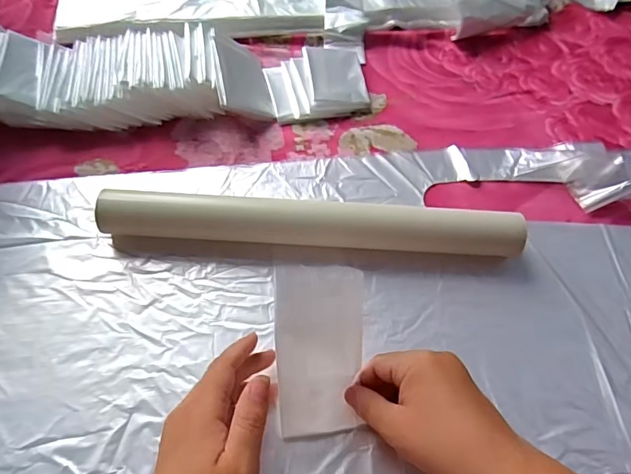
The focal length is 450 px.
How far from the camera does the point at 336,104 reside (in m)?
0.479

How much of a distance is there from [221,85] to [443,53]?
0.273 meters

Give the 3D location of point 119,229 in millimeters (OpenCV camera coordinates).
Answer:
(-165, -6, 381)

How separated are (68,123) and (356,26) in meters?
0.334

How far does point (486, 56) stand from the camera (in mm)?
545

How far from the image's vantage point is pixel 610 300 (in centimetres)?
38.9

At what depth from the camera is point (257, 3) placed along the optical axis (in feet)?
1.792

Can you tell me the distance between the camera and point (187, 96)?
45.0 centimetres

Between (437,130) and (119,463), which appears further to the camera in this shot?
(437,130)

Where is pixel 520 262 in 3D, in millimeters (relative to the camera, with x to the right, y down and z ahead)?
(183, 23, 404)

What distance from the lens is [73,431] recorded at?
12.75 inches

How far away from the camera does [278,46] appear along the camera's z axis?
0.540 metres

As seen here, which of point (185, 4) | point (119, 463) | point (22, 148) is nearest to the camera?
point (119, 463)

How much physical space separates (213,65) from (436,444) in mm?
393

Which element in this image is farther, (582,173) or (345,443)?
(582,173)

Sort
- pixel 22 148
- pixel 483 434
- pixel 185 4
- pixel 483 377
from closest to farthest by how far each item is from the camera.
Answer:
pixel 483 434 → pixel 483 377 → pixel 22 148 → pixel 185 4

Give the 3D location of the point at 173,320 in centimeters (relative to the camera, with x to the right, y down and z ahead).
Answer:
(-11.5, 6.8, 36.6)

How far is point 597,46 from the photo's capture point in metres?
0.554

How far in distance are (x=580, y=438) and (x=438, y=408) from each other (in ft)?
0.451

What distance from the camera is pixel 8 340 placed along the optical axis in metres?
0.352

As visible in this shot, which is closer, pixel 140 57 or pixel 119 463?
pixel 119 463

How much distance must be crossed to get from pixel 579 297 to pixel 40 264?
0.463m

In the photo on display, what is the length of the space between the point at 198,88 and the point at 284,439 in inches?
13.07
